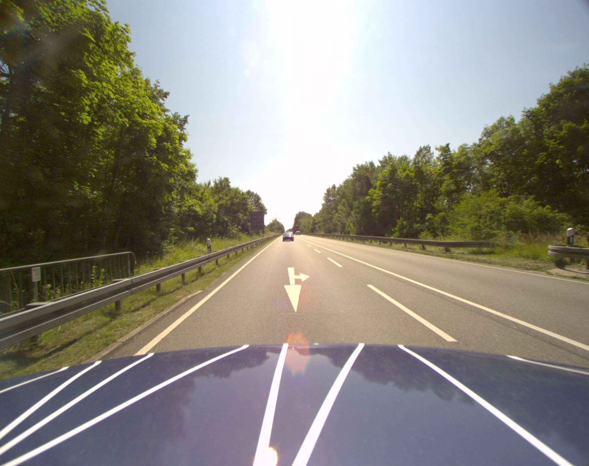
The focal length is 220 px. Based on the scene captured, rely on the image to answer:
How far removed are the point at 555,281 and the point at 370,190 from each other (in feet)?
91.6

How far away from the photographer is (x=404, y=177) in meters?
26.7

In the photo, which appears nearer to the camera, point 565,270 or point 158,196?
point 565,270

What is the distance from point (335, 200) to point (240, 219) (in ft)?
83.4

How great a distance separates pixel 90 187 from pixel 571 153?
85.1 ft

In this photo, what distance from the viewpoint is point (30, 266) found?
20.8ft

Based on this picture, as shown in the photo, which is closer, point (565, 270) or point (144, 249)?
point (565, 270)

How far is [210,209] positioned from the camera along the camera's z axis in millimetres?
20716

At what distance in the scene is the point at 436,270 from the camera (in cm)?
891

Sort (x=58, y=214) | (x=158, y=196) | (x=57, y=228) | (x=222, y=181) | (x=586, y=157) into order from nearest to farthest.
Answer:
(x=58, y=214)
(x=57, y=228)
(x=158, y=196)
(x=586, y=157)
(x=222, y=181)

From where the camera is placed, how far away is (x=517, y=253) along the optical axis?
34.0ft

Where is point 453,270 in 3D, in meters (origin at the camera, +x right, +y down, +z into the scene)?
(6.11, 1.44, 8.88)

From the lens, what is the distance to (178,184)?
14.1 meters

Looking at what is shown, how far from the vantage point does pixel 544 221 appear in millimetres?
13087

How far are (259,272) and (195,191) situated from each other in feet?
49.1

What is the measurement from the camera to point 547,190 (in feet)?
53.4

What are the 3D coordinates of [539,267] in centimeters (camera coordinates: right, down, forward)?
(842, 120, 803)

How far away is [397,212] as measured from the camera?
28847mm

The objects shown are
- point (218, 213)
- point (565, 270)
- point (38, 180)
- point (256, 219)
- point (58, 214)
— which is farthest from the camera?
point (256, 219)

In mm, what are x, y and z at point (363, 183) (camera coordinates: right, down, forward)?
(10742, -7773, 35592)

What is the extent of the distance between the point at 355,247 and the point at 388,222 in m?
9.76

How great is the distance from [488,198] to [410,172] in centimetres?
1205

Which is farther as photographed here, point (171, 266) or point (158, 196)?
point (158, 196)
